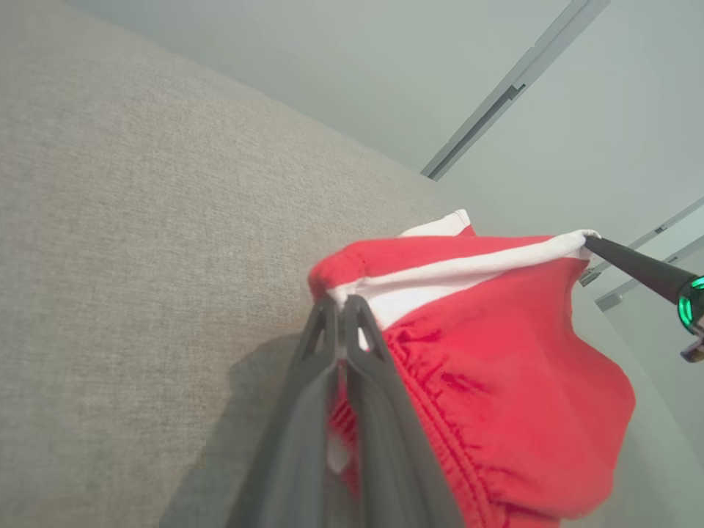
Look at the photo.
The depth of pixel (278, 110) is 12 inches.
The estimated depth of pixel (85, 95) from the camera is 7 inches.
Between pixel (397, 54) and pixel (636, 442), the object deeper in the scene is pixel (397, 54).
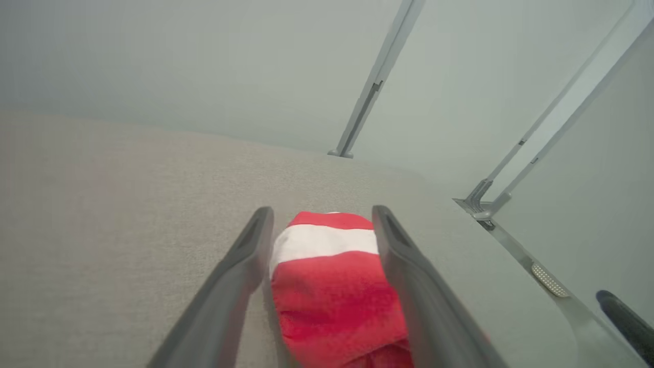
The depth of the garment at (332, 286) is 7 inches.
The estimated depth of pixel (200, 25) from the camera is 21 inches.
Between pixel (94, 230) and pixel (535, 164), the object deeper in the scene is pixel (535, 164).
